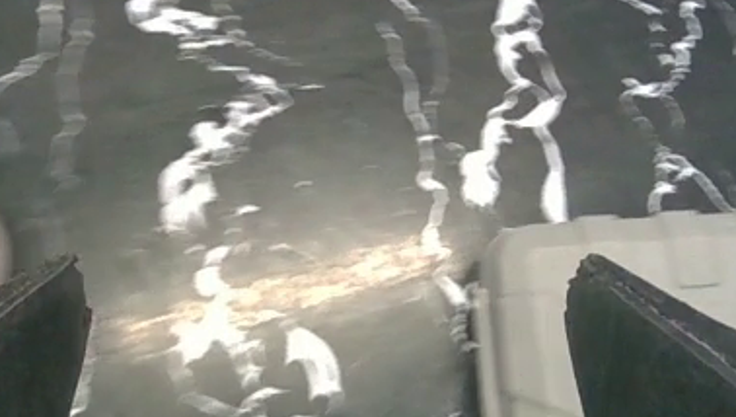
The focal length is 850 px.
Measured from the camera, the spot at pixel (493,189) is 309 millimeters away.
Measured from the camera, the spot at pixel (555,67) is 322 millimeters away.
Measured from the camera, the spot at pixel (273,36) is 317 millimeters away.
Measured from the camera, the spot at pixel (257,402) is 286 millimeters away.
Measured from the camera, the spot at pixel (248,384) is 286 millimeters away.
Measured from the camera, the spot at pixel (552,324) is 253 millimeters away.
